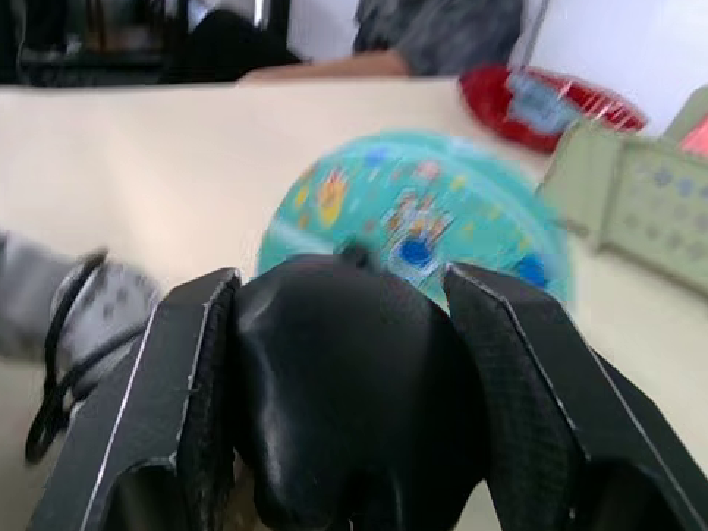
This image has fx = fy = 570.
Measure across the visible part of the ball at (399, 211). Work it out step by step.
Real span ~ 14.4 cm
Edges: (287, 192), (564, 241)
Apparent span = sqrt((564 - 287)**2 + (241 - 192)**2) = 281 px
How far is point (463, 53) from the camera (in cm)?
101.6
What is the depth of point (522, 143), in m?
0.699
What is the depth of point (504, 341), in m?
0.071
